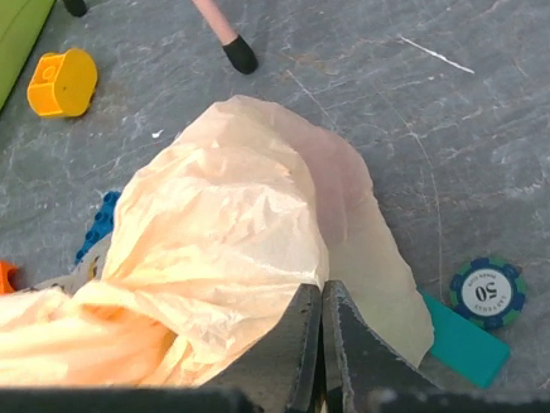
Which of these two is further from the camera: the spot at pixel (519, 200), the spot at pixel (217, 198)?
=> spot at pixel (519, 200)
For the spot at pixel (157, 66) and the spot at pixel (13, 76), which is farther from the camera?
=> spot at pixel (13, 76)
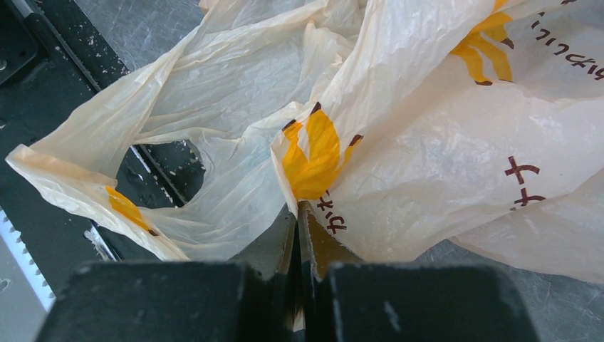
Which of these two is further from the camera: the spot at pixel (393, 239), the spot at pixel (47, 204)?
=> spot at pixel (47, 204)
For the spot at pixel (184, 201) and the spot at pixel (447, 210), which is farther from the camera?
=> spot at pixel (184, 201)
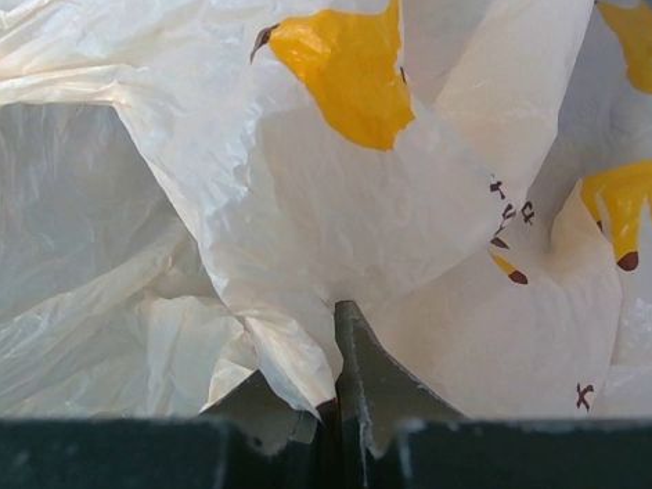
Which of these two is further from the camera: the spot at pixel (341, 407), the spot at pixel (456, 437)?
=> spot at pixel (341, 407)
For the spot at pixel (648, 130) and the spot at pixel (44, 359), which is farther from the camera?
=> spot at pixel (648, 130)
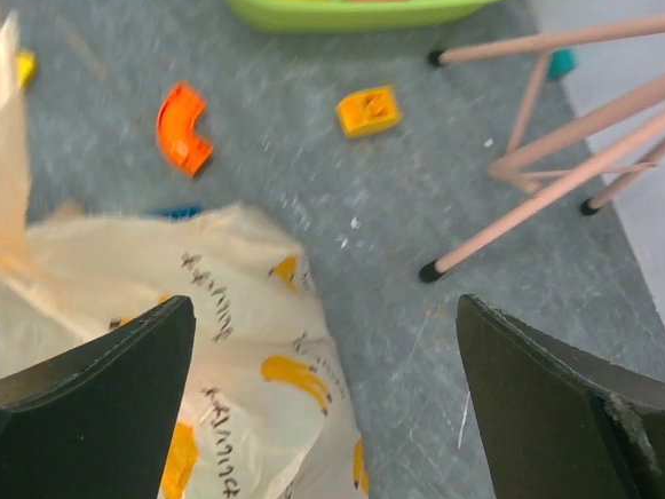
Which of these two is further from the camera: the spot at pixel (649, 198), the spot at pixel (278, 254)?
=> spot at pixel (649, 198)
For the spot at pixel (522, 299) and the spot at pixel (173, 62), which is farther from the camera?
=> spot at pixel (522, 299)
